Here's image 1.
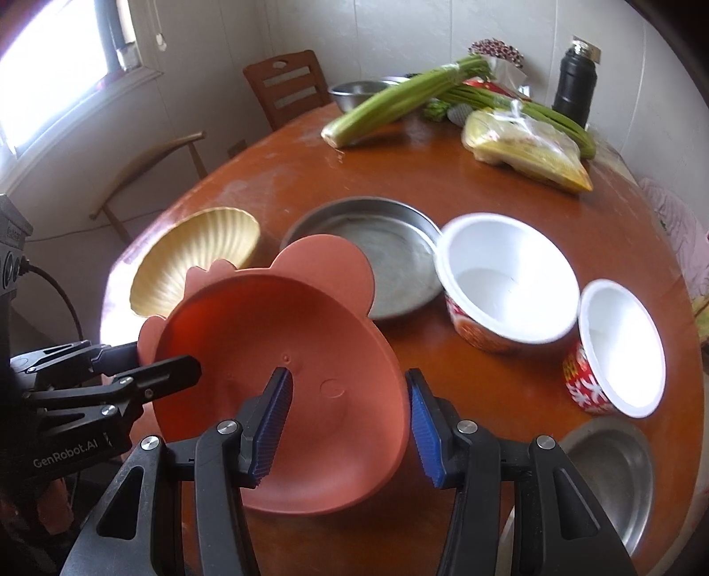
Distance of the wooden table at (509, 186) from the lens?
Approx. 11.7 inches.

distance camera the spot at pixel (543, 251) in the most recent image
Approx. 6.6 inches.

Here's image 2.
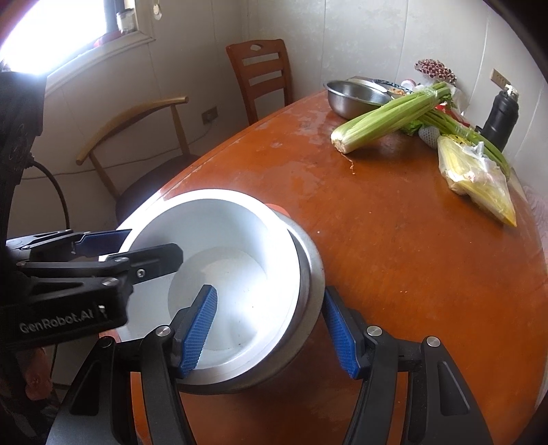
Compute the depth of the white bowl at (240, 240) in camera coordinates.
Approx. 5.5 inches.

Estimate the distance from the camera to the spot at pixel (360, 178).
Approx. 10.9 inches.

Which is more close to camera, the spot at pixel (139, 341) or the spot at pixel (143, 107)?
The spot at pixel (139, 341).

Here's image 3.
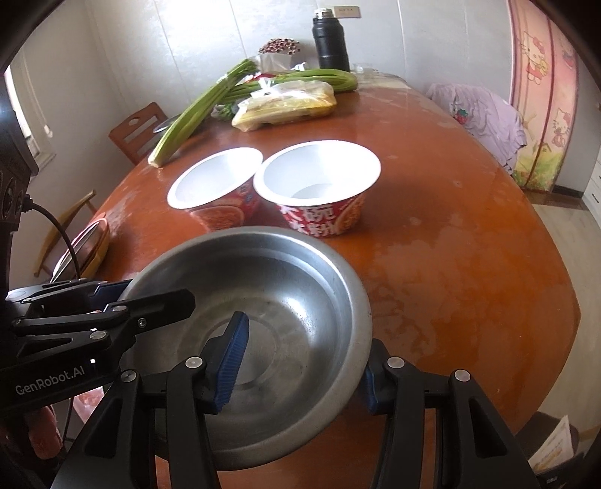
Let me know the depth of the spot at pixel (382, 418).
Approx. 4.3 inches.

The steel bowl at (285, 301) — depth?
Approx. 5.8 inches.

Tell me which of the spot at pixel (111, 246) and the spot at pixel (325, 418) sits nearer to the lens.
The spot at pixel (325, 418).

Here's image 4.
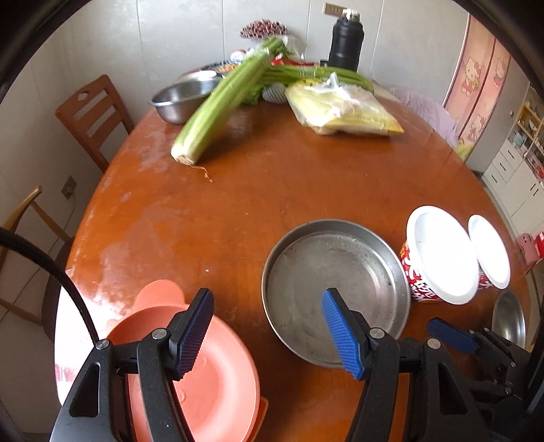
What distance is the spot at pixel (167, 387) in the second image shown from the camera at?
Approx. 1.8 inches.

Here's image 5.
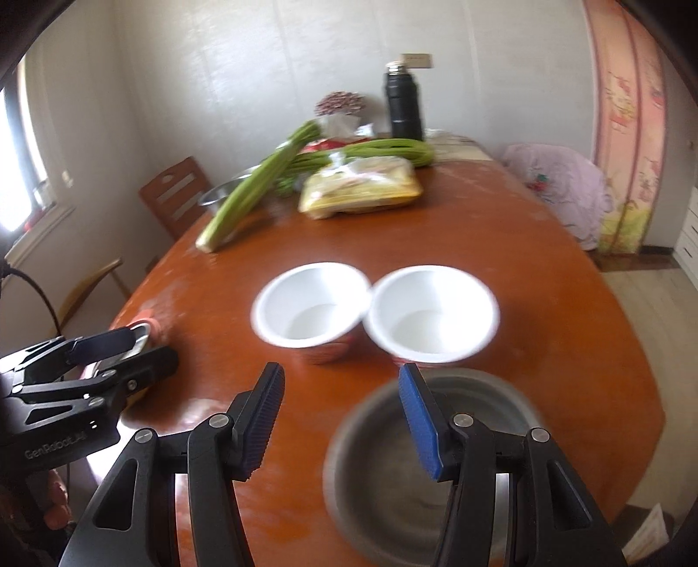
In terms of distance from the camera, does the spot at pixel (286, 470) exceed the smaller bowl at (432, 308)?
No.

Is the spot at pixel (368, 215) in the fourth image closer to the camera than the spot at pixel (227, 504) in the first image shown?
No.

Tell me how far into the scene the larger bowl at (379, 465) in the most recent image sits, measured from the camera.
Approx. 6.6 inches.

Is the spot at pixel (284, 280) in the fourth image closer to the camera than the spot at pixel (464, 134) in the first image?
Yes.

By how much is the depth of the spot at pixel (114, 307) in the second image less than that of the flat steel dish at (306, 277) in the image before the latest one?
5.0 inches.

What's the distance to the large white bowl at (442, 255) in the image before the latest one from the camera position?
Approx. 7.4 inches.

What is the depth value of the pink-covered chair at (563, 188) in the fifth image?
Approx. 33.5 inches.

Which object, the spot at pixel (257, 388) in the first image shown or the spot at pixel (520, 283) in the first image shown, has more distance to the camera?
The spot at pixel (520, 283) in the first image shown.

